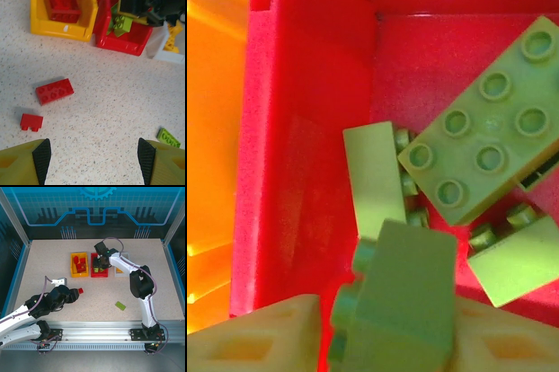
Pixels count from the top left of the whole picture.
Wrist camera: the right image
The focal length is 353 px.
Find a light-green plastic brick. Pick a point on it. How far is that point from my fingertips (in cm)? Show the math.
Where the fingertips would meet: at (376, 311), depth ~ 9.3 cm
Light-green plastic brick: at (396, 303), depth ~ 7.0 cm
Forward = object depth - fingertip depth = 7.0 - 9.3 = -2.3 cm
Right of the fingertips ~ 0.4 cm
Down from the fingertips ~ -1.0 cm
Total distance = sqrt(forward**2 + right**2 + down**2) = sqrt((-2.3)**2 + 0.4**2 + (-1.0)**2) = 2.5 cm
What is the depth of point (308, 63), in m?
0.107
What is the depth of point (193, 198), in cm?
11.5
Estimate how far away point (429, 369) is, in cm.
6.8
